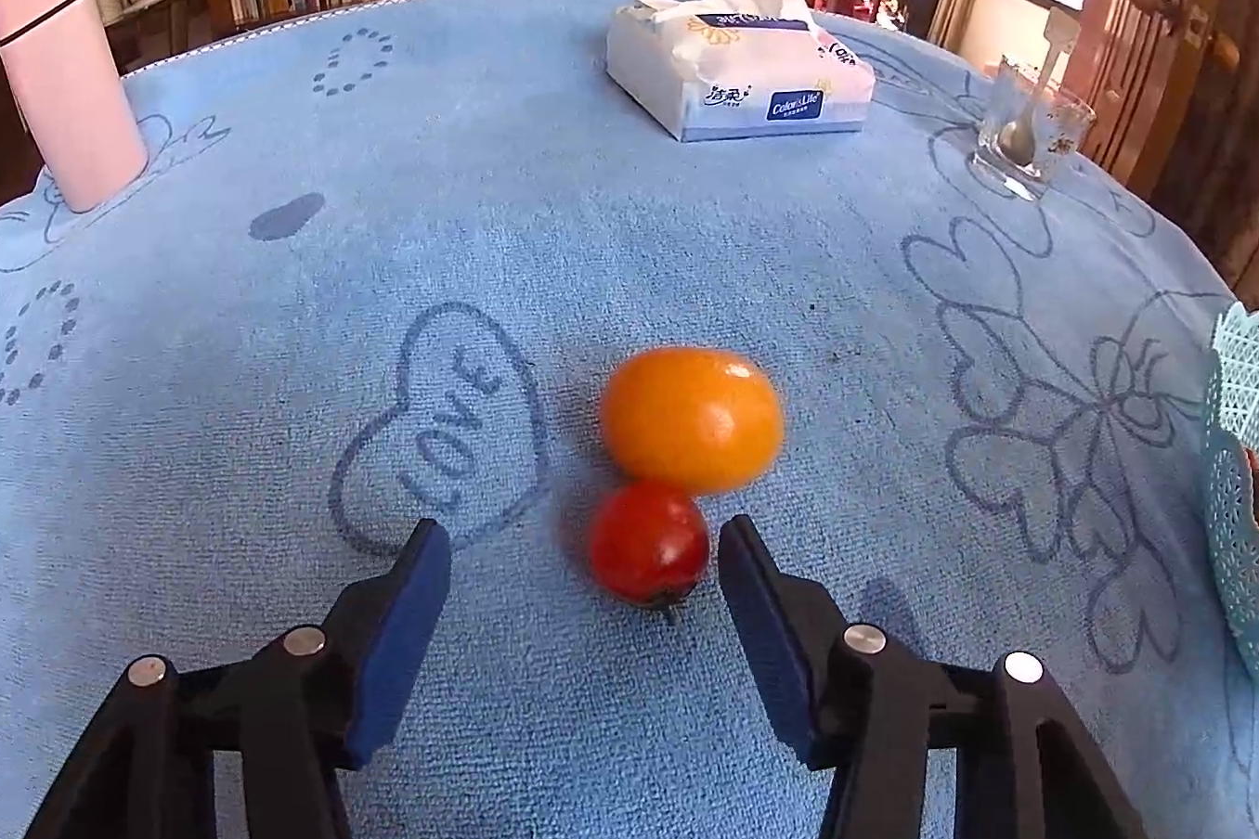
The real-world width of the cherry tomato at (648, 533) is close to 2.6 cm.
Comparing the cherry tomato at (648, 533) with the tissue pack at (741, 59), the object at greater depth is the tissue pack.
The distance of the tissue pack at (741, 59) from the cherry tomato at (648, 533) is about 22.2 cm.
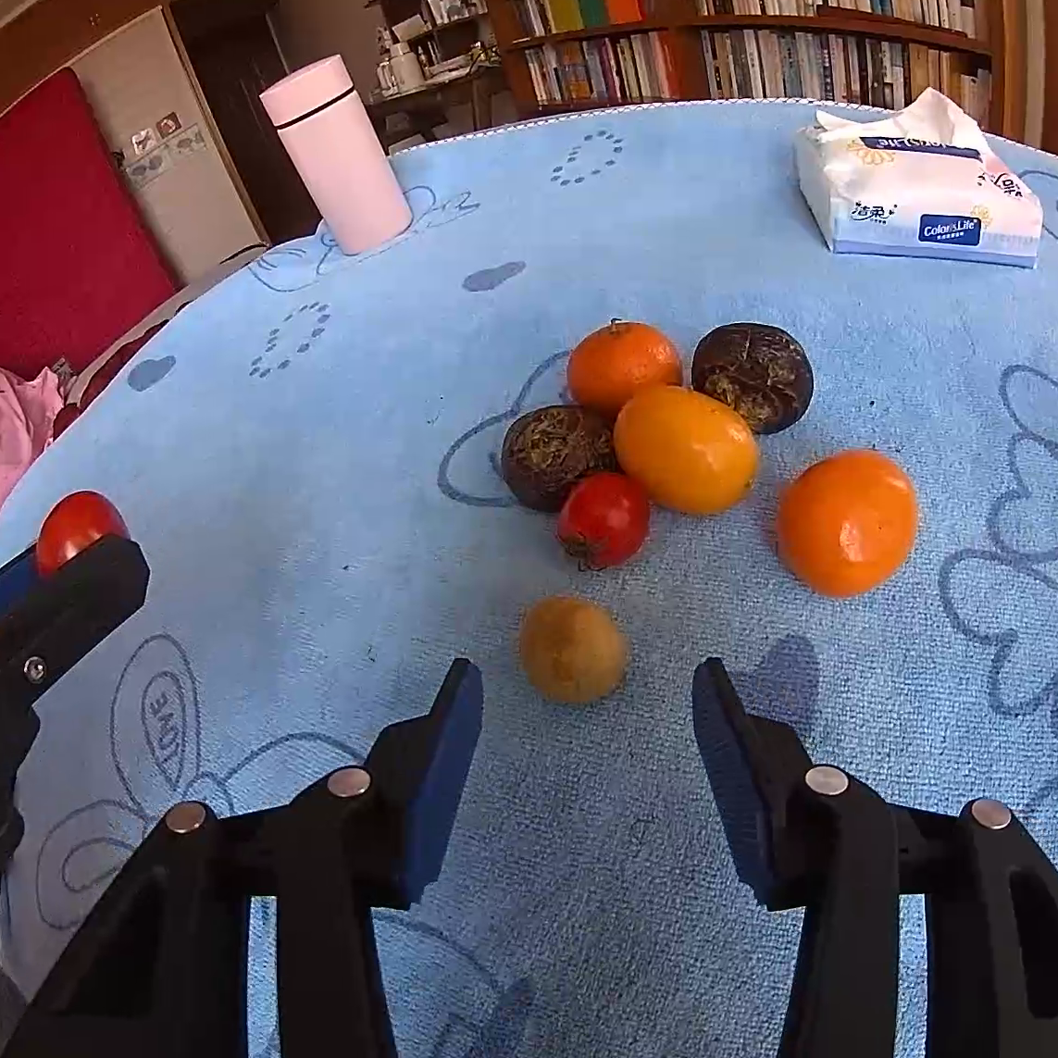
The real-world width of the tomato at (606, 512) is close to 2.5 cm.
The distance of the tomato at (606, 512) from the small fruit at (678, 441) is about 2.8 cm.
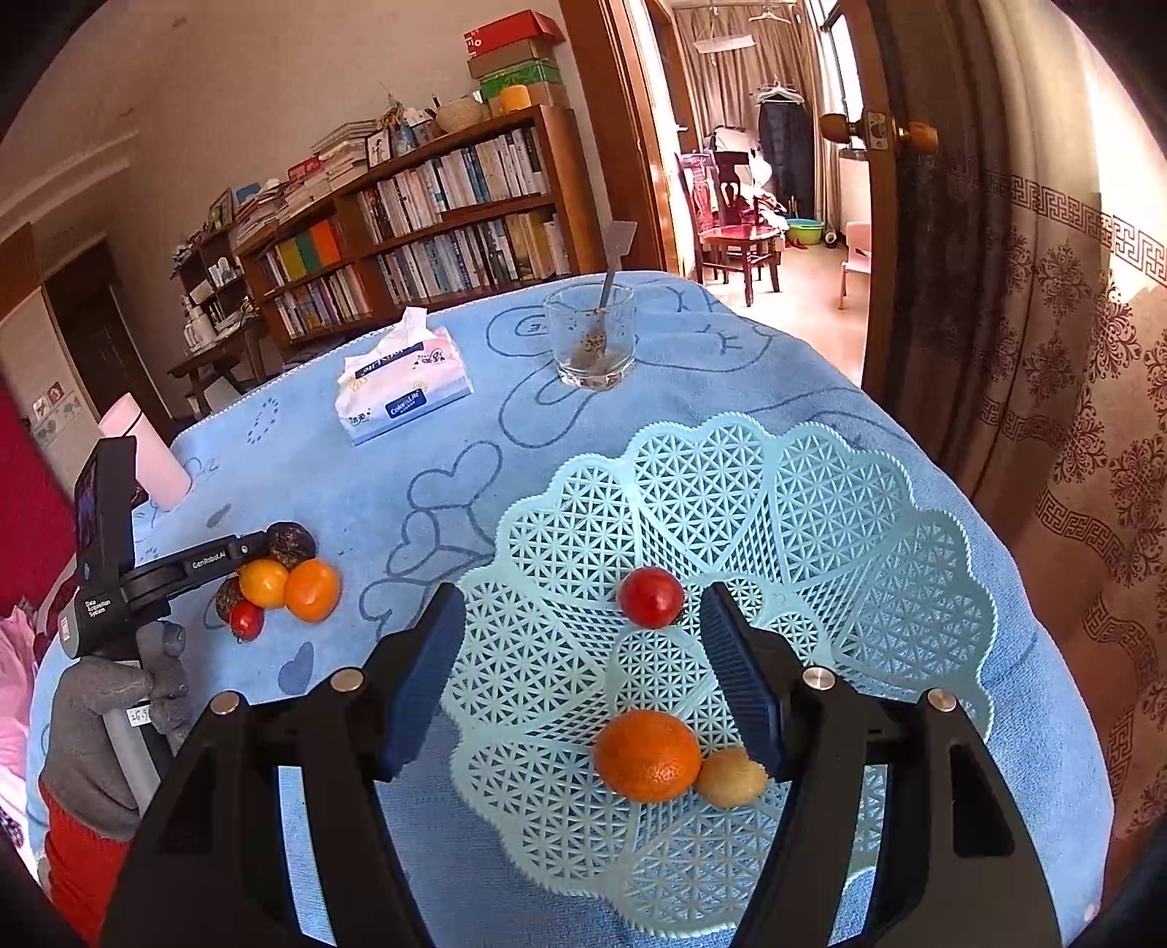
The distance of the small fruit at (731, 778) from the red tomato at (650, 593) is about 8.7 cm.
